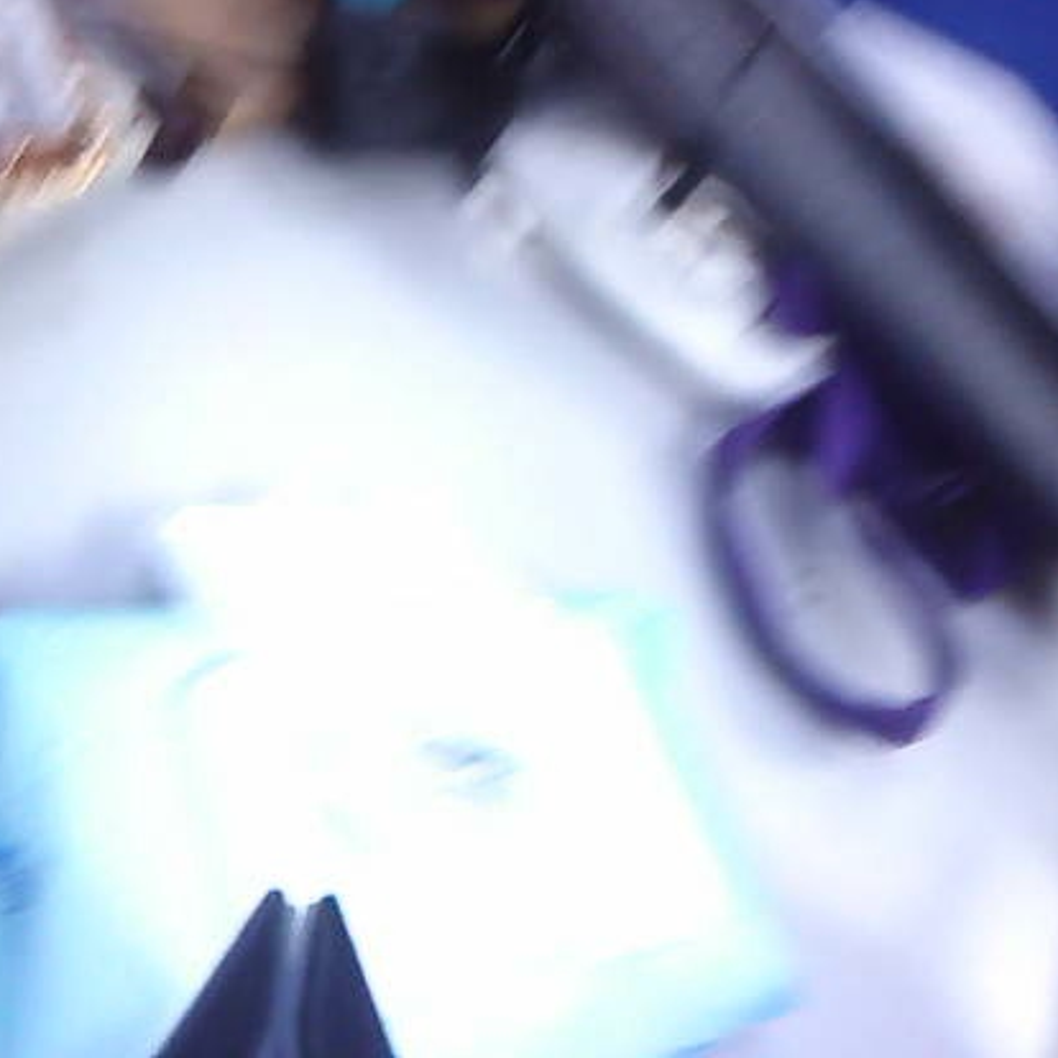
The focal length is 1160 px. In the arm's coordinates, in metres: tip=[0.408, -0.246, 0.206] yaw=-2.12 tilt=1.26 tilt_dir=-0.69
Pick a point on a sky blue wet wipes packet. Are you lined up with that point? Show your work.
Sky blue wet wipes packet: at (343, 813)
Going straight down, the gripper lands: below the picture
Error right in the picture ≈ 0.049 m
Error up in the picture ≈ 0.067 m
Picture right, in the arm's axes = (cos(yaw), sin(yaw)) = (cos(-2.12), sin(-2.12)) = (-0.522, -0.853)
Picture up, in the arm's axes = (-sin(yaw), cos(yaw)) = (0.853, -0.522)
Move = error right × picture right + error up × picture up = 0.049 × (-0.522, -0.853) + 0.067 × (0.853, -0.522) = (0.032, -0.077) m
Goal = tip + move = (0.408, -0.246) + (0.032, -0.077) = (0.440, -0.323) m
Length of the move = √(0.032² + (-0.077)²) = 0.083 m
Lined up (within 0.02 m)? 0.083 ≥ 0.02, so no
